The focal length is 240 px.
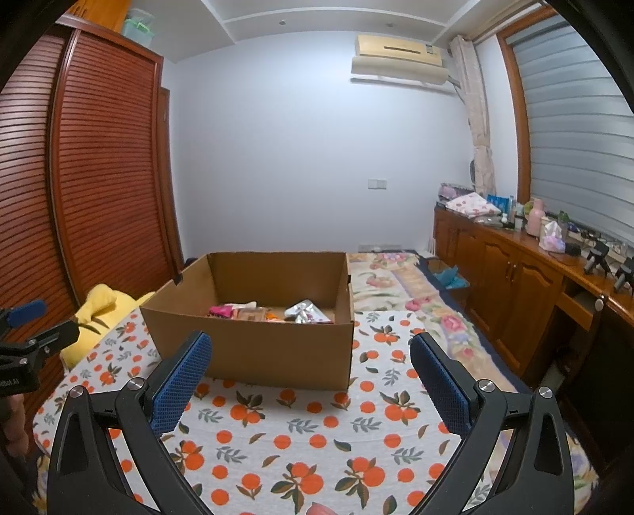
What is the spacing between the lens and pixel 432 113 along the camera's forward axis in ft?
5.74

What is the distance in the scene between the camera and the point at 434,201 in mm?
2061

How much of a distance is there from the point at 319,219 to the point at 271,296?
1.73 meters

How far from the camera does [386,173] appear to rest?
199.9cm

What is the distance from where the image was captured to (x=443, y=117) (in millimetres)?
1755

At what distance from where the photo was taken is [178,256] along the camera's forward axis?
7.155 ft

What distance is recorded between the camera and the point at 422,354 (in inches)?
3.79

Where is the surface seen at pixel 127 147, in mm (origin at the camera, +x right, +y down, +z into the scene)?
(-886, -557, 834)

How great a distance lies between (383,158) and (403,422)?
2.11 metres

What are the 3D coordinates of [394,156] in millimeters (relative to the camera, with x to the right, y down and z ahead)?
(749, -943, 1937)

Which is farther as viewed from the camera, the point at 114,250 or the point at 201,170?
the point at 201,170

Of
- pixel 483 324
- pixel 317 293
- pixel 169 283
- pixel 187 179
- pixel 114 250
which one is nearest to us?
pixel 169 283

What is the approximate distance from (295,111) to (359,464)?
7.355 ft

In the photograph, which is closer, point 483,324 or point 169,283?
point 169,283

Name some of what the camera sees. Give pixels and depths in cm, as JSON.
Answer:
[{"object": "floral quilt", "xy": [396, 285], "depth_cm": 116.2}, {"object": "wooden cabinet", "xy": [515, 277], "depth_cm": 101.0}]

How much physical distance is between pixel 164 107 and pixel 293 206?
1634mm

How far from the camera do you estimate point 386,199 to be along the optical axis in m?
2.09

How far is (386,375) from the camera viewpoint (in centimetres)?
32.5
